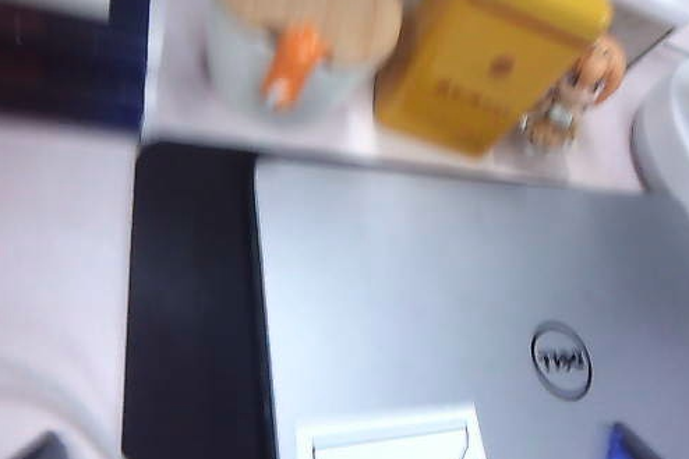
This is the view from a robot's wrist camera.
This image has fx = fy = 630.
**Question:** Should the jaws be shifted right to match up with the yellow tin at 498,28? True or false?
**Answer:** true

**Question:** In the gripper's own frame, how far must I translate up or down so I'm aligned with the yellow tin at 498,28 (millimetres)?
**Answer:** The up/down offset of the yellow tin at 498,28 from the tool axis, in the end effector's frame, is 25 millimetres down.

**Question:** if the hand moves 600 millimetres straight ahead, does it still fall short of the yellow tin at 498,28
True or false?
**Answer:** false

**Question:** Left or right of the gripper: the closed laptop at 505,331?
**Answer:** Right, I think.

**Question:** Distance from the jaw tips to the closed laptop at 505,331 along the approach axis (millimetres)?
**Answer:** It's 195 millimetres.

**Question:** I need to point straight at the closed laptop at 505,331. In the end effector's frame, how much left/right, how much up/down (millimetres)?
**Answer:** Move the gripper 62 millimetres to the right and 168 millimetres down.

